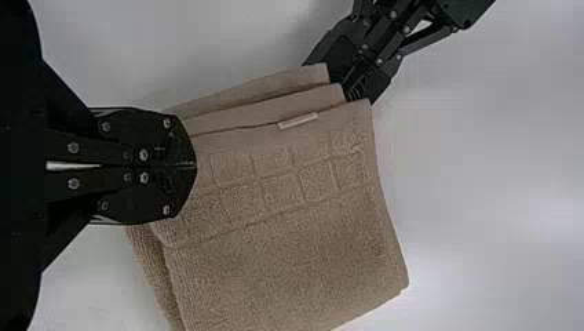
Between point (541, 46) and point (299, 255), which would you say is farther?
point (541, 46)

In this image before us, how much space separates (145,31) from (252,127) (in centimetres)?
10.2

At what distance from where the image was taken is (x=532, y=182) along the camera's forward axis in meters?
0.367

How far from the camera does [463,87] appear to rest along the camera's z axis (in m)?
0.315

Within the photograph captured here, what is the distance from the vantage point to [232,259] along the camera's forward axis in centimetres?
21.0

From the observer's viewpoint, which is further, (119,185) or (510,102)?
(510,102)

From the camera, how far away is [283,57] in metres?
0.246

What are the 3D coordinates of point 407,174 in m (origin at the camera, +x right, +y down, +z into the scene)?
(0.111, 0.010, 0.301)

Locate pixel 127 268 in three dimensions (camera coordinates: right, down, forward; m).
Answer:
(-0.126, 0.078, 0.221)

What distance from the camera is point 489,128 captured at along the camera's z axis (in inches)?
13.14

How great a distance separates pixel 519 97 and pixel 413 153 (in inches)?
6.44

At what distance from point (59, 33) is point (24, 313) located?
17.8 centimetres

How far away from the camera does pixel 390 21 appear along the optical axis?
0.206 m

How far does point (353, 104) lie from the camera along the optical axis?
0.220 meters

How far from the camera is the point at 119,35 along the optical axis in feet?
0.673

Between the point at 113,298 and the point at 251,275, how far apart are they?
10.5 cm
